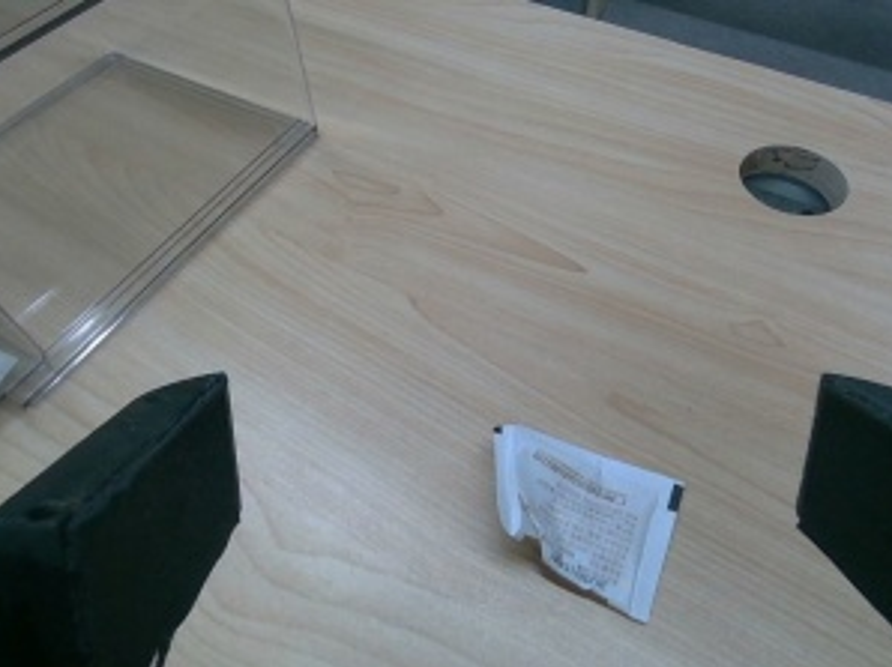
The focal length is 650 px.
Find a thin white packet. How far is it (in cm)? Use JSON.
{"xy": [585, 500], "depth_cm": 21.6}
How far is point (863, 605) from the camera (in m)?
0.202
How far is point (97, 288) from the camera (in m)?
0.278
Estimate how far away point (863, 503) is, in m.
0.081
